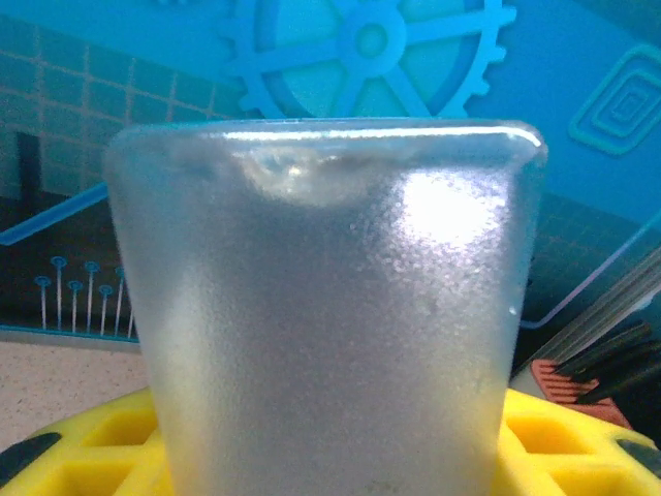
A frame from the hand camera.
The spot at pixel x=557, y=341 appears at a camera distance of 0.795 m.
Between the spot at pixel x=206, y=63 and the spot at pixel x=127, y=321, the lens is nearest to the spot at pixel x=206, y=63.
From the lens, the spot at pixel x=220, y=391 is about 0.052 m away.
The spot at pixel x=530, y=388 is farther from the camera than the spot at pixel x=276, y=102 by 0.153 m.
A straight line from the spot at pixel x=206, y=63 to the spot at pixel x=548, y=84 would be 0.372 m long.
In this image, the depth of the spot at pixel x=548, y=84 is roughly 0.450 m.
